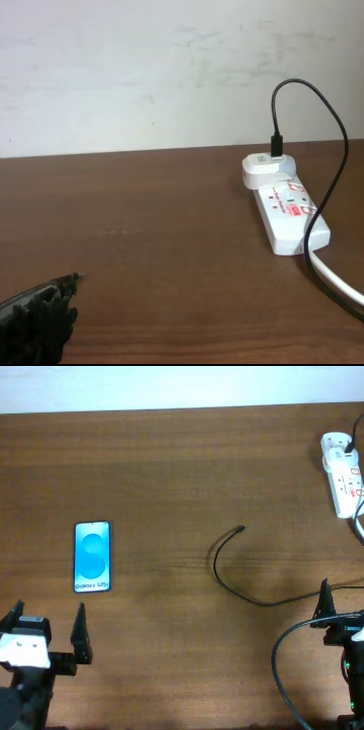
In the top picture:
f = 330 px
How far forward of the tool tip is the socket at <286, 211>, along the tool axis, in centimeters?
26.5 cm
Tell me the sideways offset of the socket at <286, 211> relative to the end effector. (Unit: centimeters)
right by 6.7 cm
